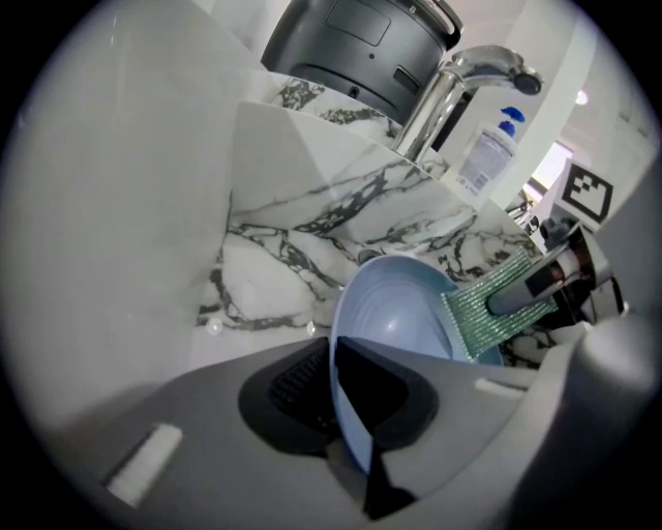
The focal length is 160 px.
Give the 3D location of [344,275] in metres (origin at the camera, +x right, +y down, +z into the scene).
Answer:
(0.013, 0.015, 0.179)

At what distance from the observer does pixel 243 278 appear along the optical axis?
0.129 metres

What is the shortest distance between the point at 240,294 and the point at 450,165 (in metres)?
0.374

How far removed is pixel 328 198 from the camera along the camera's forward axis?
0.170 meters

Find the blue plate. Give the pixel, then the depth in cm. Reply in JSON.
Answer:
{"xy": [398, 310], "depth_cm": 15.8}

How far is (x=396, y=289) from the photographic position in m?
0.173

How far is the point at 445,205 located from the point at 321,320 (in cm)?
23.8

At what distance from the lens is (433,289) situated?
0.196 m

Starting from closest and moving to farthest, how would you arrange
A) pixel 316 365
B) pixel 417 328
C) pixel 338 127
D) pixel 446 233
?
pixel 316 365 < pixel 338 127 < pixel 417 328 < pixel 446 233

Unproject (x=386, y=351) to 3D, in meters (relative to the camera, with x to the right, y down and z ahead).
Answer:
(0.030, 0.051, 0.079)

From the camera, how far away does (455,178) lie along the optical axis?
20.3cm

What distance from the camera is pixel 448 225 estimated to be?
0.234 metres

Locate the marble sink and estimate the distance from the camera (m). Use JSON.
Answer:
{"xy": [290, 259], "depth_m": 0.164}

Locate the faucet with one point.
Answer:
[455,89]

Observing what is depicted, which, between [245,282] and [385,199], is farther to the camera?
[385,199]

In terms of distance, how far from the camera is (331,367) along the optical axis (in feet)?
0.320

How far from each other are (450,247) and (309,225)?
0.296 meters

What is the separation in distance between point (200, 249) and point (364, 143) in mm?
172

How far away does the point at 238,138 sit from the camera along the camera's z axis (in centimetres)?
10.2

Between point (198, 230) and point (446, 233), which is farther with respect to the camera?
point (446, 233)
